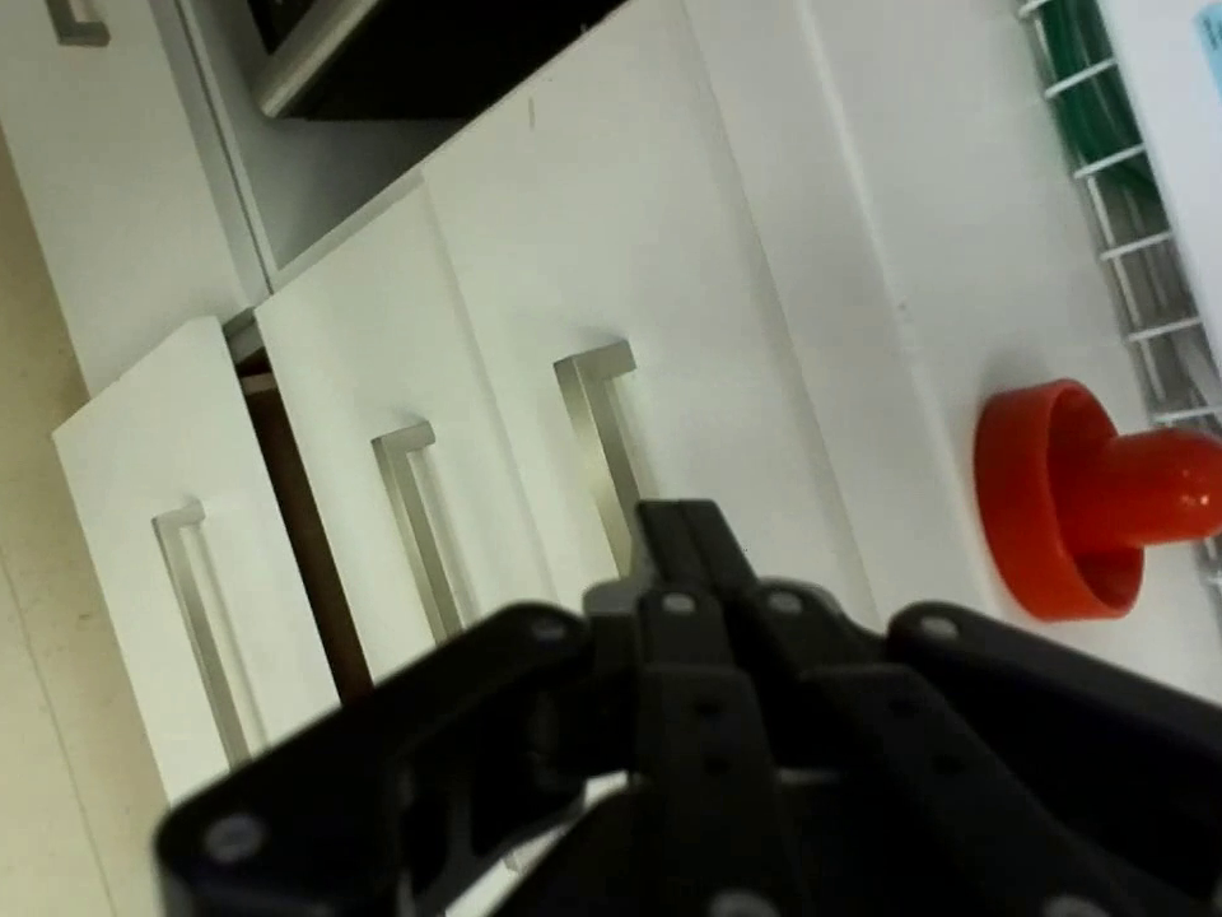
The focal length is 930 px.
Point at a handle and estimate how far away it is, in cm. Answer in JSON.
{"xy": [409, 441], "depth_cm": 51.3}
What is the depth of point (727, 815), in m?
0.080
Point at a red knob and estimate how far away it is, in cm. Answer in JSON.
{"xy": [1092, 494], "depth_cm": 27.6}
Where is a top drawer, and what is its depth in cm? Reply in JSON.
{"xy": [125, 173], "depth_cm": 71.4}
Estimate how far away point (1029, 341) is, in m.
0.330
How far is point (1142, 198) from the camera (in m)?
0.379
